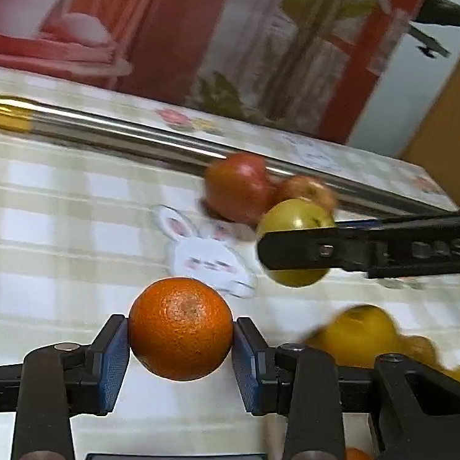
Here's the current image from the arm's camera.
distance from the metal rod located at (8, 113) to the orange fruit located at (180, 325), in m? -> 0.307 meters
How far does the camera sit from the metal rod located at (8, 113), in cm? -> 37.1 centimeters
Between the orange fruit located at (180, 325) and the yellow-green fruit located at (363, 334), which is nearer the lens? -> the orange fruit
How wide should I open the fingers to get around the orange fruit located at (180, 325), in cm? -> 3.1 centimeters
